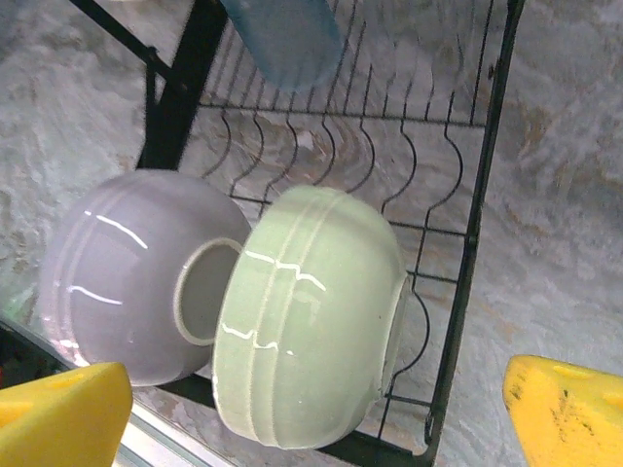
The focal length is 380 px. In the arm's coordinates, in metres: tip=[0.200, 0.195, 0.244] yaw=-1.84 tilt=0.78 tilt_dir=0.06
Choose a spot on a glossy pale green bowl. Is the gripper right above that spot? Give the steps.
Glossy pale green bowl: pixel (310, 321)
Where the gripper would land: (379, 361)
Gap right in the picture ≈ -0.023 m
Gap up in the picture ≈ 0.017 m
Picture right, in the arm's axes = (cos(yaw), sin(yaw)) = (cos(-1.84), sin(-1.84)) = (-0.266, -0.964)
Picture up, in the arm's axes = (-sin(yaw), cos(yaw)) = (0.964, -0.266)
Move = gap right · picture right + gap up · picture up = -0.023 · (-0.266, -0.964) + 0.017 · (0.964, -0.266) = (0.023, 0.018) m
Goal = tip + move = (0.200, 0.195) + (0.023, 0.018) = (0.223, 0.213) m
Distance to move = √(0.023² + 0.018²) = 0.029 m
Lined up (within 0.02 m)? 0.029 ≥ 0.02, so no
